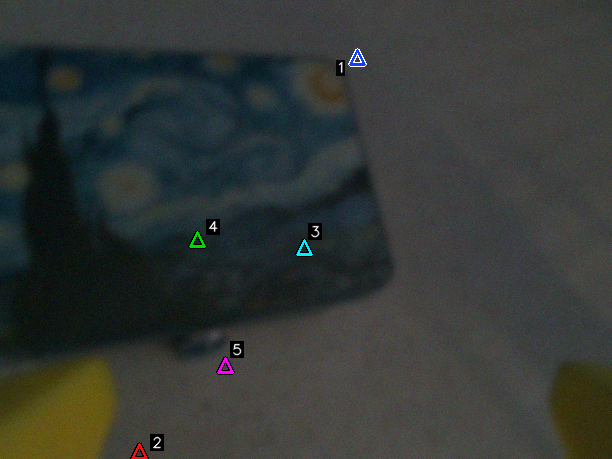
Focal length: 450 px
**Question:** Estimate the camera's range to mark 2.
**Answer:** 8.7 in.

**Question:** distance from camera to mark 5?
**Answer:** 9.7 in.

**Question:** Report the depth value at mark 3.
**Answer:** 7.8 in.

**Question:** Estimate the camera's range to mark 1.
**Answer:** 13.5 in.

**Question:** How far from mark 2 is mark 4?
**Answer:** 4.6 in.

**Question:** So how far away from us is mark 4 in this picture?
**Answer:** 7.3 in.

